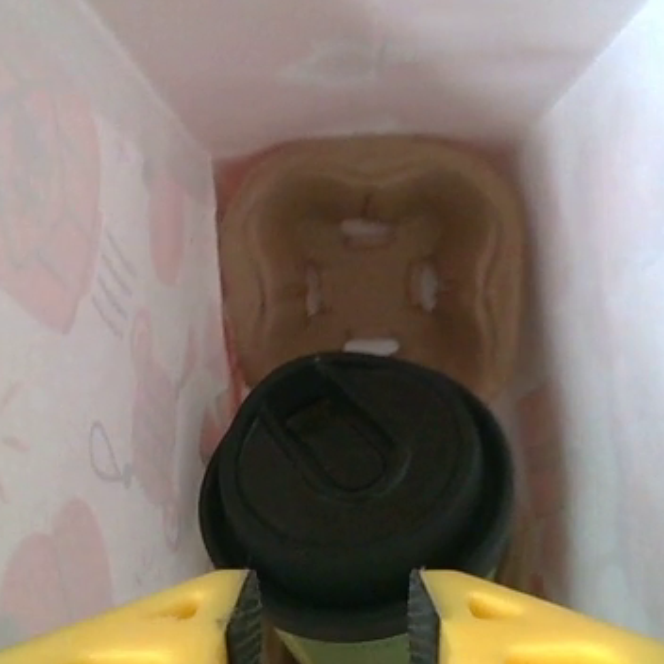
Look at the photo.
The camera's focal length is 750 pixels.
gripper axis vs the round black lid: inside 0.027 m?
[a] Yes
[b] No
b
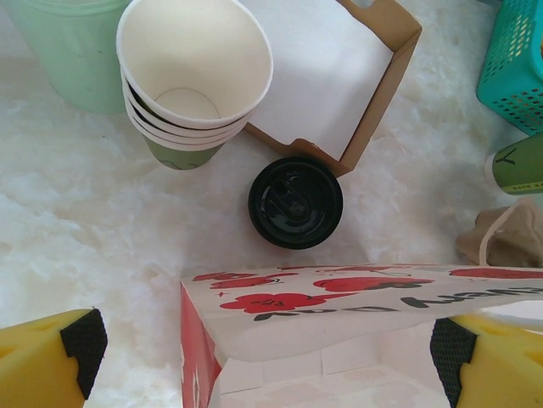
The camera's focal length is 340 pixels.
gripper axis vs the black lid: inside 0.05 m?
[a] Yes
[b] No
b
